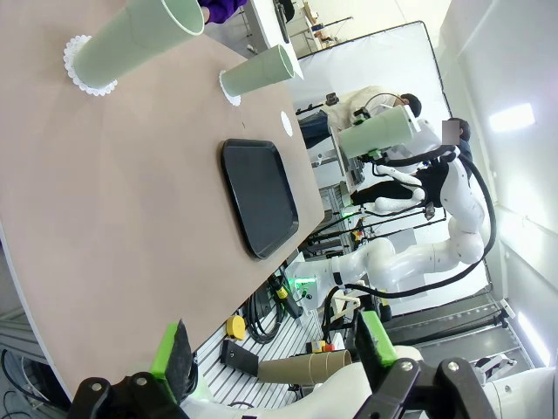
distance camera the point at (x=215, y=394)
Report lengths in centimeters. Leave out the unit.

63.9

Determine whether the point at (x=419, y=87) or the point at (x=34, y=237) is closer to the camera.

point at (x=34, y=237)

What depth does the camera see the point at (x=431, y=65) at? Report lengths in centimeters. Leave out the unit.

322.5

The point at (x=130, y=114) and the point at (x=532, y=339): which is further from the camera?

point at (x=532, y=339)

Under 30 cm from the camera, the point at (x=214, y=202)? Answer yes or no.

no

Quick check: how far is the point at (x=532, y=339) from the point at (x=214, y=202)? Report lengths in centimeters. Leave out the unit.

460.3

